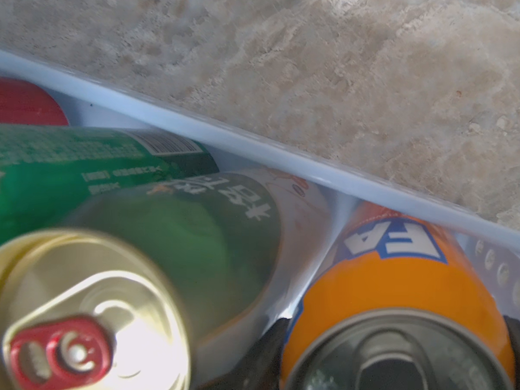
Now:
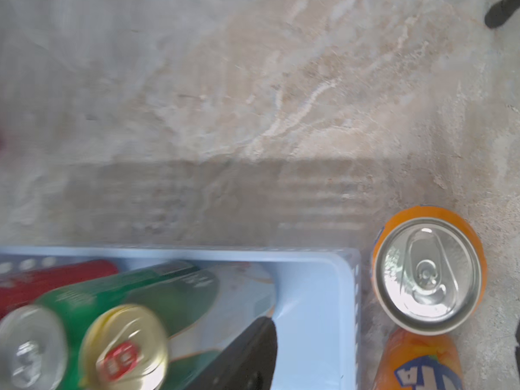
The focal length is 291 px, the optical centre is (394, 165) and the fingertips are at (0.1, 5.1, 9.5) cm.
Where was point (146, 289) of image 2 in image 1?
[142, 196]
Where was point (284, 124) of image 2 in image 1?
out of view
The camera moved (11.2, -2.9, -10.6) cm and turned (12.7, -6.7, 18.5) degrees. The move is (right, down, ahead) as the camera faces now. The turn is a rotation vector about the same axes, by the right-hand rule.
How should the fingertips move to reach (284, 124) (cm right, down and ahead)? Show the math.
In image 1: out of view, so can't triangulate
Estimated depth ~ 29.4 cm
Right of the camera ~ -11.2 cm
Down from the camera ~ -3.9 cm
Offset = (right, down, depth) - fingertips = (-11.2, -3.9, 29.4) - (0.1, 5.1, 9.5) = (-11.3, -9.0, 19.9) cm
Between the fingers? no
